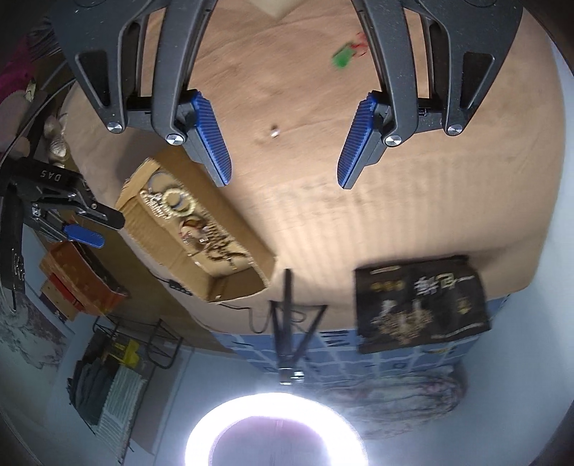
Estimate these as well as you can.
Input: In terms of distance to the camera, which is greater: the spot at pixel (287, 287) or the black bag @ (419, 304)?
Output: spot at pixel (287, 287)
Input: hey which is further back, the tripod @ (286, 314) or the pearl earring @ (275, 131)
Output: tripod
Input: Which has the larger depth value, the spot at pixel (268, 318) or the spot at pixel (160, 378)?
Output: spot at pixel (160, 378)
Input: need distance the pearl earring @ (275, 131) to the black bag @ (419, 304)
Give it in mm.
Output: 317
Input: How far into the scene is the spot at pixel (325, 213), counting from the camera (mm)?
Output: 303
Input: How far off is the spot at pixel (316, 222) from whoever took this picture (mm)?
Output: 316
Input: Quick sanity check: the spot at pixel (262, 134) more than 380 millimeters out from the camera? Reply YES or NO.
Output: NO
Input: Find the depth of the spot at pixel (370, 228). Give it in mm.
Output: 306
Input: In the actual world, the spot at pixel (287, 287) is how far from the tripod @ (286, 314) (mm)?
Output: 50
